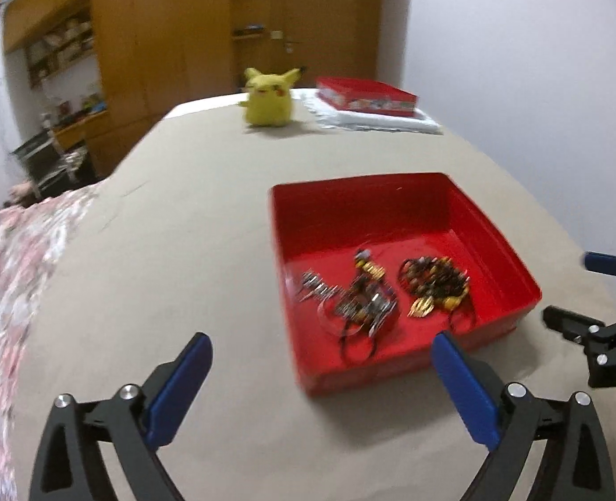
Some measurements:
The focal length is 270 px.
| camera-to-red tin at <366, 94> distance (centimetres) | 64.3 |
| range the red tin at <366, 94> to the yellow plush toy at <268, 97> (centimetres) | 26.7 |
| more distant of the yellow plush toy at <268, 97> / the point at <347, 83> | point at <347, 83> |
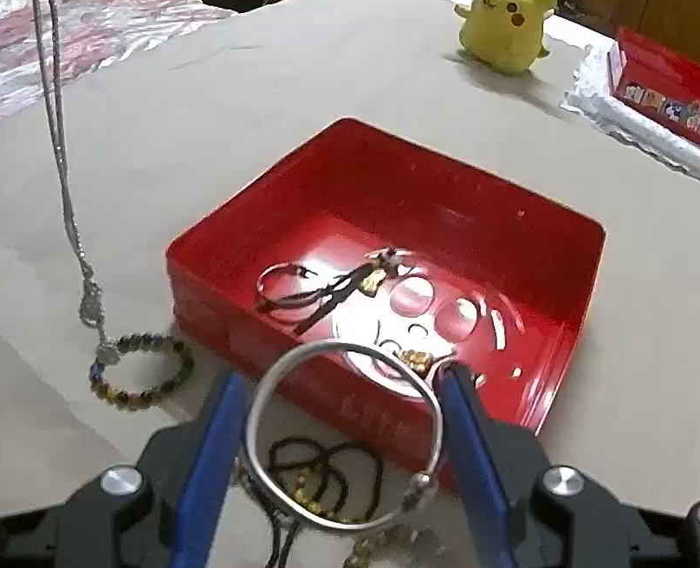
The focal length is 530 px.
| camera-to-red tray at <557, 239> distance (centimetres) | 41.5 |
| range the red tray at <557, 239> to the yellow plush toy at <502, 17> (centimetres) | 43.3 |
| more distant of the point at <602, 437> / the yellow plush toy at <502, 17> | yellow plush toy at <502, 17> |
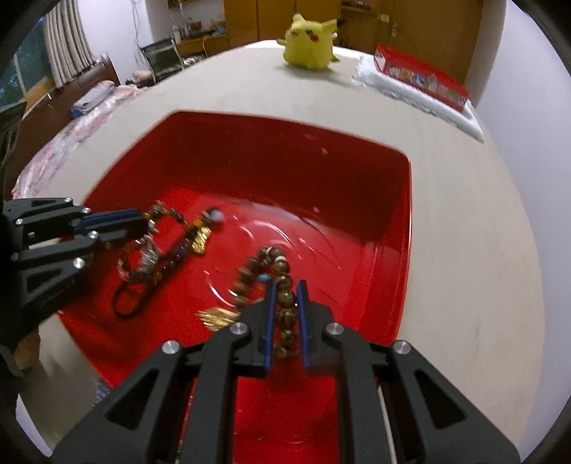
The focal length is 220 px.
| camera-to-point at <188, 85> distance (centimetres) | 40.3 |
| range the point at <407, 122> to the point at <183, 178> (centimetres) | 37.1 |
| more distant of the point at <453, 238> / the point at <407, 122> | point at <407, 122> |
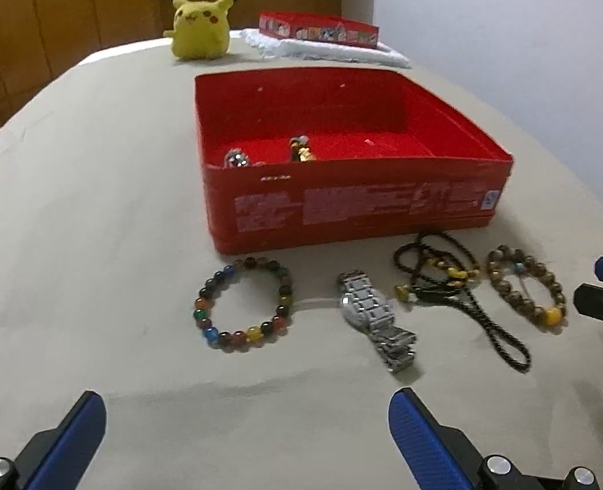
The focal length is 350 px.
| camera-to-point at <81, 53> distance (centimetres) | 162.9 |
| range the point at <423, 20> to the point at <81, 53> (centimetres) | 195.5 |
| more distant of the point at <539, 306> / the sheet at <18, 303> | point at <539, 306> |
